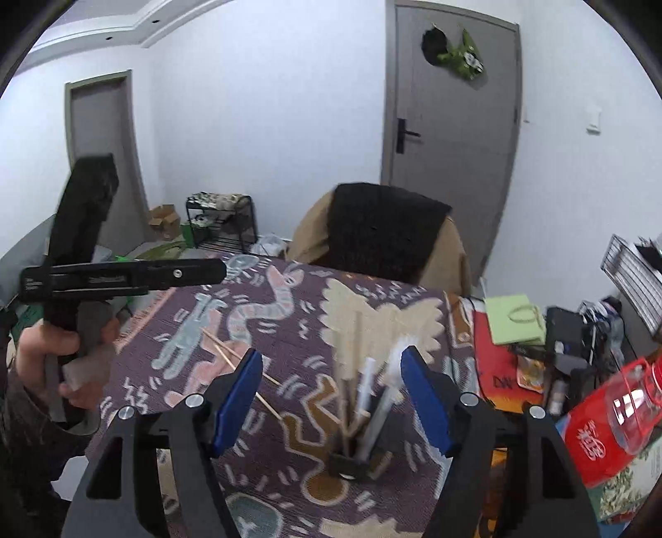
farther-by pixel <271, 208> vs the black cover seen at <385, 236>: 52.2 in
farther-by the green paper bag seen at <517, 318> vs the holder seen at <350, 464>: 9.9 in
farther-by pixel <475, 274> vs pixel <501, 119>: 26.9 in
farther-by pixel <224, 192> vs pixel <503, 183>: 26.6 in
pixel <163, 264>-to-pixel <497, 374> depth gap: 9.3 in
